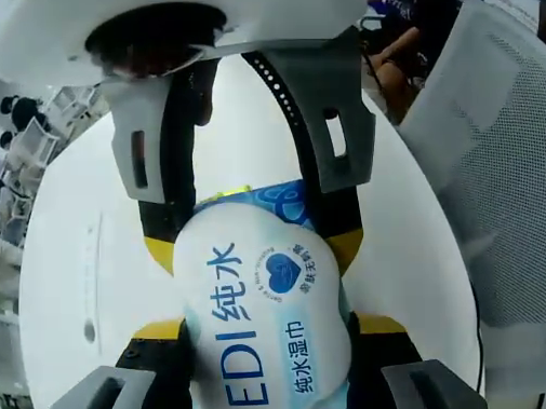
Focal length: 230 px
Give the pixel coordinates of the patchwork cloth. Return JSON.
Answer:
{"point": null}
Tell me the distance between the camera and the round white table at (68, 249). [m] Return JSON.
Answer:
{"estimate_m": 0.373}
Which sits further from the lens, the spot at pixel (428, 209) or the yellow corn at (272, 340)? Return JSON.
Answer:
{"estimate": null}
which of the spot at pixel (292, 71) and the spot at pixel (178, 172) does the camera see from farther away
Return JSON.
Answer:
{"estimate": "spot at pixel (178, 172)"}
